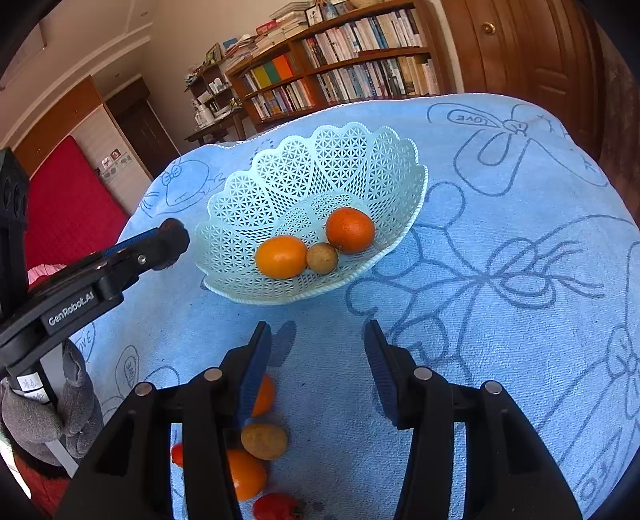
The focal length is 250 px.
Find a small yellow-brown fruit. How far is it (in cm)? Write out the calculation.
Location: (322, 258)
Edge pixels: (306, 259), (338, 259)
Apparent span = 338 − 306 = 32 px
Actual span ≈ 2.5 cm
Depth = focal length × actual span / apparent span = 250 × 2.5 / 32 = 19.5 cm
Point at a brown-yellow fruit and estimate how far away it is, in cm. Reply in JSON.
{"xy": [264, 440], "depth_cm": 11.4}
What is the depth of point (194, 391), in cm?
6.5
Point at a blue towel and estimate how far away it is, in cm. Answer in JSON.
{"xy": [500, 320], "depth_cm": 12.4}
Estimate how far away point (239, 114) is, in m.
1.777
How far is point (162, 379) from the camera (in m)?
0.191
